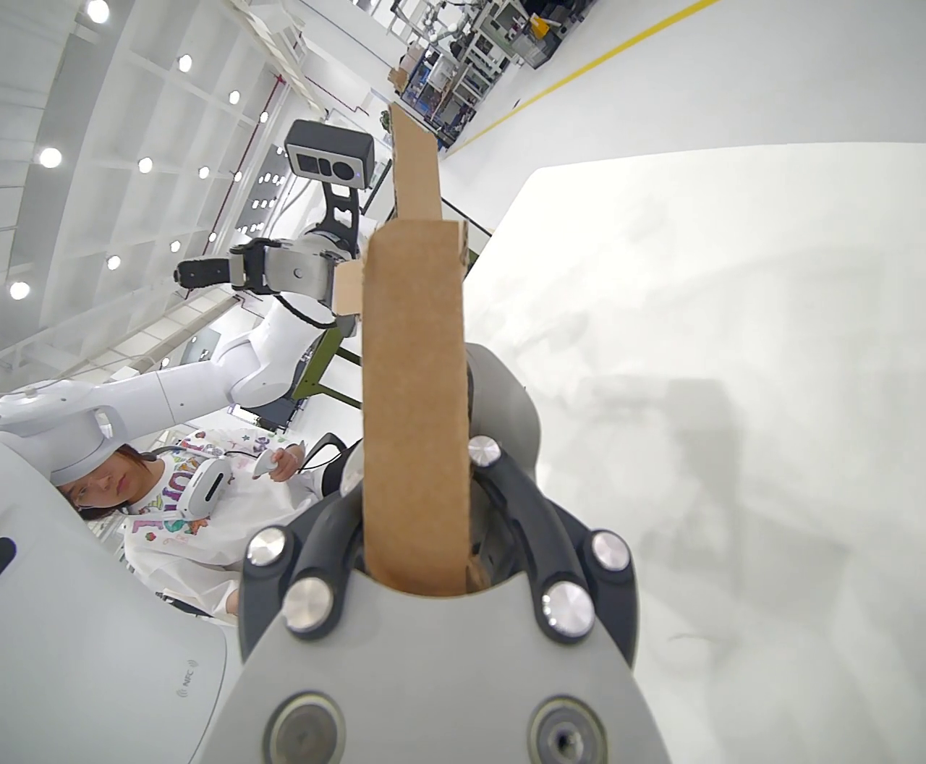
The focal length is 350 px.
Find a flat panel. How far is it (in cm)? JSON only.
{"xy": [413, 405], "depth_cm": 7.4}
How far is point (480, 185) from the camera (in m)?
2.756
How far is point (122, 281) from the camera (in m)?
4.680
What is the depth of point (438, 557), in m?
0.073
